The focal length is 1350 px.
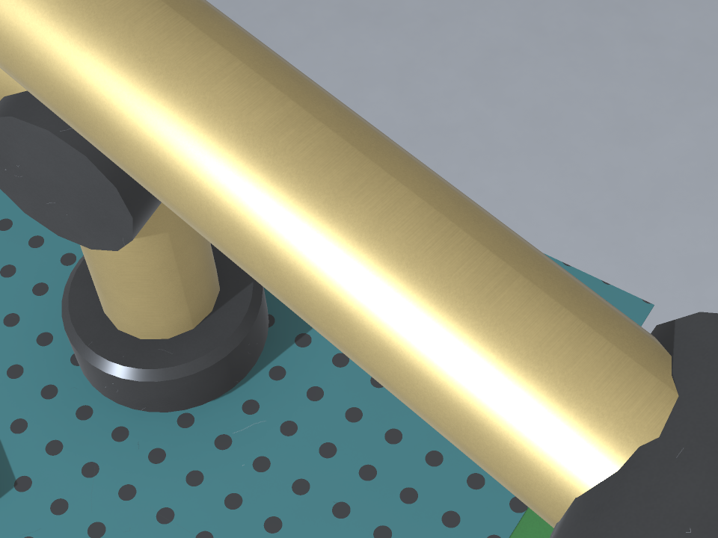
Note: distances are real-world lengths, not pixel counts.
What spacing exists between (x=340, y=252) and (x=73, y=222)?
202 mm

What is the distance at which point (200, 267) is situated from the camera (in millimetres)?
581

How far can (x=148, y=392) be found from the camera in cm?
60.1

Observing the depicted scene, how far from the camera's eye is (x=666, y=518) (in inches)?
11.80

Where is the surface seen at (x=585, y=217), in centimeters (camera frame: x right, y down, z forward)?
(26.4, -6.0, 156.6)

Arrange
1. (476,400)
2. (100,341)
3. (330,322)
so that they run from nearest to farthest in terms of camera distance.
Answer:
1. (476,400)
2. (330,322)
3. (100,341)

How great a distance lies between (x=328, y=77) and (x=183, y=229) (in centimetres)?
118.6

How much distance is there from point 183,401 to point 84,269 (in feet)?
0.258

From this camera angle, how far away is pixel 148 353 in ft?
1.958

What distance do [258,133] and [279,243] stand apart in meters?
0.030

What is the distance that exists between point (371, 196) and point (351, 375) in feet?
0.937

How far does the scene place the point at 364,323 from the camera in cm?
34.6

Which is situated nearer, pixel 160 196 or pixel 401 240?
pixel 401 240

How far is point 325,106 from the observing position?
36.8 centimetres

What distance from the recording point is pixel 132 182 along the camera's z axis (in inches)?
19.19

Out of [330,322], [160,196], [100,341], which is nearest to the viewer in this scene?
[330,322]

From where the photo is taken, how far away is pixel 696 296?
149.4 cm

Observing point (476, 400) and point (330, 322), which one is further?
point (330, 322)

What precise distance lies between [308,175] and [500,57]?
4.615 feet

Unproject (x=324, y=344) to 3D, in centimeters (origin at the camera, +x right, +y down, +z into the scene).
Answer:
(-1.6, 3.6, 63.7)

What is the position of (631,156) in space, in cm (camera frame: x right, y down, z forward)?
(32.7, -13.5, 161.7)

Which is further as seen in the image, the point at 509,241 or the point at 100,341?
the point at 100,341

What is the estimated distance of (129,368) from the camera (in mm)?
593
